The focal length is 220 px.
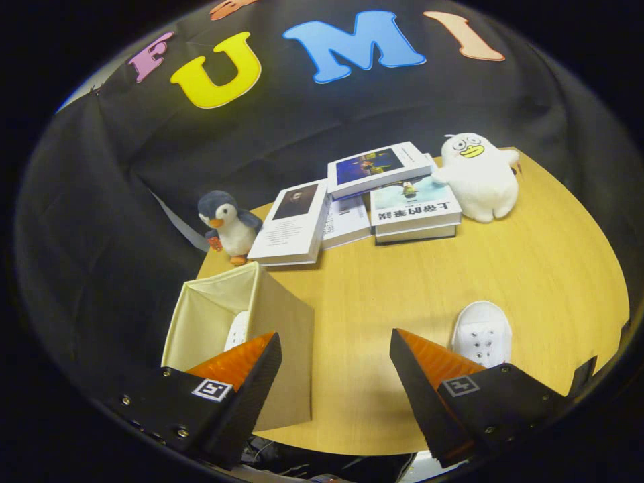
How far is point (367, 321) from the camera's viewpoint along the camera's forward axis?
0.339 meters

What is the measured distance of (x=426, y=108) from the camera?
0.519 meters

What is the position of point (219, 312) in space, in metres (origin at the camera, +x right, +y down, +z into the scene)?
(-0.206, 0.159, 0.385)

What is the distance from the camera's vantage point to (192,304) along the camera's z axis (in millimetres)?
338

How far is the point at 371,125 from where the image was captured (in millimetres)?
607

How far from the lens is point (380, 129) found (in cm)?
61.5

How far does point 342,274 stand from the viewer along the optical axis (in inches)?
16.89

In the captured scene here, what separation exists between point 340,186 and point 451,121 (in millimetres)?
508

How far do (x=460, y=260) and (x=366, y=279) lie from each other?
18.0 centimetres

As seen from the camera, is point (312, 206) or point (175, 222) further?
point (175, 222)

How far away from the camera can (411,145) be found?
49.7 cm

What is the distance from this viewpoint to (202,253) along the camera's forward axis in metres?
1.060

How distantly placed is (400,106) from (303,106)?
11.92 inches

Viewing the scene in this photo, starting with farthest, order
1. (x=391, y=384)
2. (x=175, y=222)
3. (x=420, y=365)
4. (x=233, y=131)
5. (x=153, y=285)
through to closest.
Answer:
(x=175, y=222) > (x=153, y=285) > (x=233, y=131) > (x=391, y=384) > (x=420, y=365)

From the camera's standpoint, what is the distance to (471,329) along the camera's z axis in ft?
0.706

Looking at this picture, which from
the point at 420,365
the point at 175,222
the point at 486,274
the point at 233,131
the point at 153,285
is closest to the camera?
the point at 420,365

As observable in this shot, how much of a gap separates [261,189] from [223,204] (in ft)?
1.249

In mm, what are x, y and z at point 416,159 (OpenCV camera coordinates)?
(212, -215, 436)

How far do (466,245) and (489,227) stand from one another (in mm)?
75

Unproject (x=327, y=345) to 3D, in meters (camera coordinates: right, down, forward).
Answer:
(0.008, 0.203, 0.338)

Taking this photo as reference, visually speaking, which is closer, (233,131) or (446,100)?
(446,100)

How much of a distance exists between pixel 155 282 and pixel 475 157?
119.1cm
